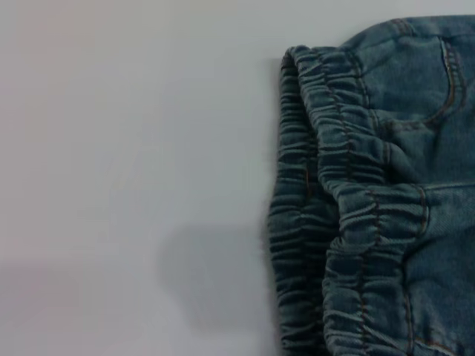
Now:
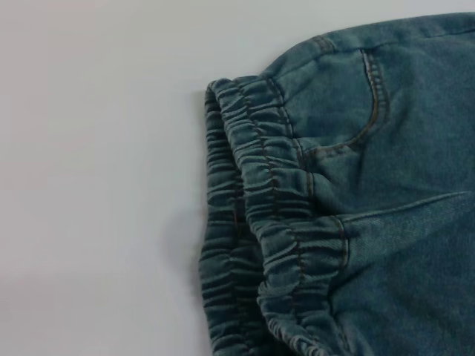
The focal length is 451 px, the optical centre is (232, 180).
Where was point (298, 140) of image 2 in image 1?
[375, 111]
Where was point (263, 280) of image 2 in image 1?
[338, 236]
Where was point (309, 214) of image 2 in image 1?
[382, 181]
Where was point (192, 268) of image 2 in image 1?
[260, 220]
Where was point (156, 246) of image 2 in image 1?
[226, 196]
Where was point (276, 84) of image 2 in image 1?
[355, 57]
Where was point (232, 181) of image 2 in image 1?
[305, 142]
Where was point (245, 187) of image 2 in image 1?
[320, 146]
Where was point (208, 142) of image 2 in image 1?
[282, 105]
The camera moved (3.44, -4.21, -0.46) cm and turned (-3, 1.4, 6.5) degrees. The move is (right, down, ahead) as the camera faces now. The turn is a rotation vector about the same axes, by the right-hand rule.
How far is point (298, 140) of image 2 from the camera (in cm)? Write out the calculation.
In image 1: (375, 111)
Lens distortion: small
With the camera's turn undone = (375, 111) rotated by (3, -1.4, -6.5) degrees = (354, 72)
Shift in y = 72 - 140 = -68 px
Pixels from centre = 72 - 180 = -108 px
Depth = (focal length · move down - pixels from centre · move ahead) / shift = (451 · (-4.21) - (-108) · (-0.46)) / (-68) = (-1898.71 - 49.68) / (-68) = -1948.39 / (-68) = 28.7 cm
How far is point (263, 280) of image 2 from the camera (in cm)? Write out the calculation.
In image 1: (338, 236)
Lens distortion: small
With the camera's turn undone = (338, 236) rotated by (3, -1.4, -6.5) degrees = (330, 200)
Shift in y = 200 - 280 = -80 px
Pixels from centre = 200 - 180 = 20 px
Depth = (focal length · move down - pixels from centre · move ahead) / shift = (451 · (-4.21) - 20 · (-0.46)) / (-80) = (-1898.71 - (-9.2)) / (-80) = -1889.51 / (-80) = 23.6 cm
